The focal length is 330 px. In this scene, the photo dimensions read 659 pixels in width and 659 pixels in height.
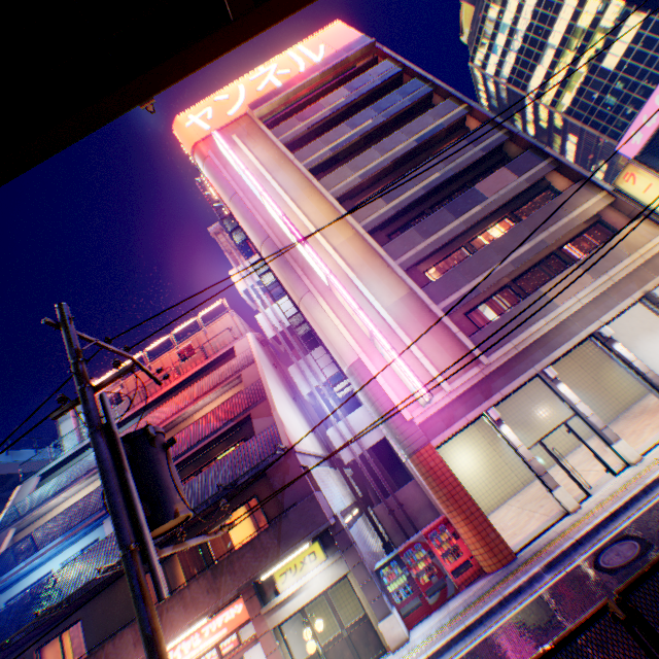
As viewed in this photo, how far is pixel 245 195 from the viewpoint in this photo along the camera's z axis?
2055cm

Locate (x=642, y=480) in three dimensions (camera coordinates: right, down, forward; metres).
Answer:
(9.84, 4.75, 10.38)

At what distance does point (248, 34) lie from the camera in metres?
4.13

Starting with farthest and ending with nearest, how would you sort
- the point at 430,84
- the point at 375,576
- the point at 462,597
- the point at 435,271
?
the point at 430,84 > the point at 435,271 > the point at 375,576 > the point at 462,597

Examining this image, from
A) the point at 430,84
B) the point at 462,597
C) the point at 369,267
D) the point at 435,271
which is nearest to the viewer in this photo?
the point at 462,597

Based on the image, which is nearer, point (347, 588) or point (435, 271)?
point (347, 588)

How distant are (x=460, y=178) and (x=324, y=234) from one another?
8.87 meters

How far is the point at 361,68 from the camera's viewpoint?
2427cm

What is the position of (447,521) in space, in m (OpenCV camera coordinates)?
(4.48, 7.30, 12.52)

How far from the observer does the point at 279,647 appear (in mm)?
11555

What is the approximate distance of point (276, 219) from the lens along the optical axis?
18.4m

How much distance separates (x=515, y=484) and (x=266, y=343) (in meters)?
17.6

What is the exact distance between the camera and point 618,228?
1644 centimetres

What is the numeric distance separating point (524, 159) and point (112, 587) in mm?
27851

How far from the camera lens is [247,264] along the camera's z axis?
24.8m

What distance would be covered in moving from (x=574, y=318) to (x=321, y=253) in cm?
1199

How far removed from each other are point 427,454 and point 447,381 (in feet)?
10.2

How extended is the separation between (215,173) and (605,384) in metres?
27.6

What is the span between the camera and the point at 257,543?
12086 millimetres

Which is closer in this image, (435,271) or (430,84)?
(435,271)

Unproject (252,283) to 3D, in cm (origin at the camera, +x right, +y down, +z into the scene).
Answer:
(-559, -334, 2402)

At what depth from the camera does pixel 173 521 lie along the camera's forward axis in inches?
208

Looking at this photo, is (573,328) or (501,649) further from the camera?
(573,328)
